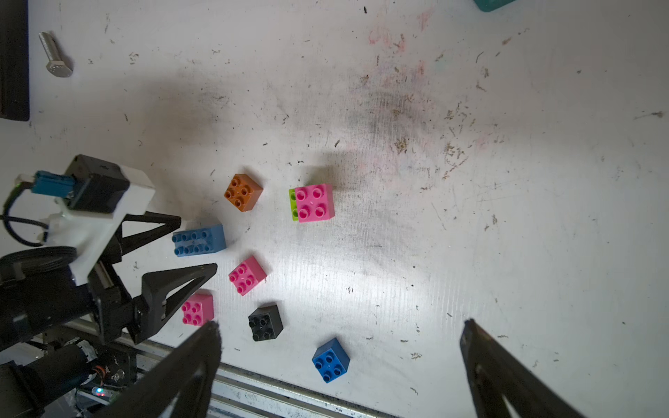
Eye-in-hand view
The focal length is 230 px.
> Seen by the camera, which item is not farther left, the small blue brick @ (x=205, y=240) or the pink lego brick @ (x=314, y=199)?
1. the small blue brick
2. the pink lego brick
2
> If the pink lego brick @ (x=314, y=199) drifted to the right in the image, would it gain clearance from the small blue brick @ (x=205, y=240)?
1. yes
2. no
1
